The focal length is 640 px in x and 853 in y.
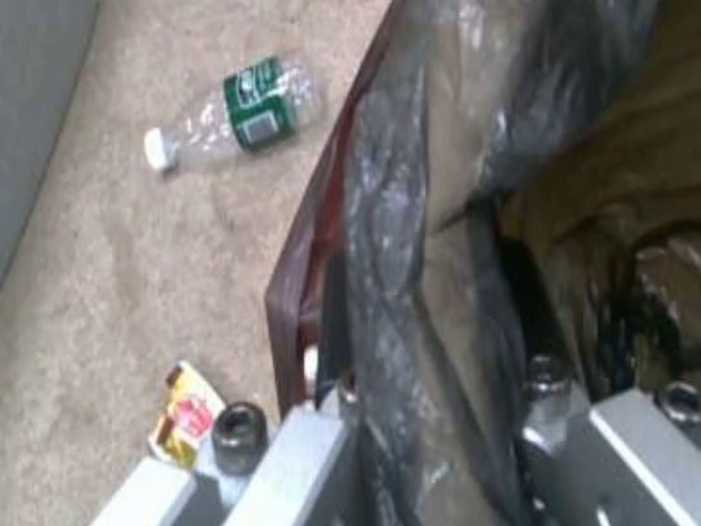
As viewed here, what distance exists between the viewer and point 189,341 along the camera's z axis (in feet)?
2.067

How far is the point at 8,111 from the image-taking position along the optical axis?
661 mm

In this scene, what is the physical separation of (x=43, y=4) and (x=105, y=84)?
0.109 m

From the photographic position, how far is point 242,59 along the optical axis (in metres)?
0.777

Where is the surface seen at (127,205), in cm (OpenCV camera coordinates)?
(-24.4, -4.8, 71.8)

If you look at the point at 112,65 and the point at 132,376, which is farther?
the point at 112,65

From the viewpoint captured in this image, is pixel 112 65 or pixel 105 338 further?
pixel 112 65

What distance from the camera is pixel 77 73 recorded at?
810 mm

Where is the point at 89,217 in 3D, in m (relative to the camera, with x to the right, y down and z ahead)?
(-0.287, -0.038, 0.720)

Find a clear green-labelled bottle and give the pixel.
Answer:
[240,114]

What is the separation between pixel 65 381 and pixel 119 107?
27.1cm

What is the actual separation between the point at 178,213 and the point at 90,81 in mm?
224

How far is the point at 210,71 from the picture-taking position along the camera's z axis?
30.74 inches

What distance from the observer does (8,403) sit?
638mm

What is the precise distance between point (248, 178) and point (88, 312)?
0.630 feet

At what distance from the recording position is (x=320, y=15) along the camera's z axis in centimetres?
76.8

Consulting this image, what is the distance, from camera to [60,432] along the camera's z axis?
61.6 centimetres
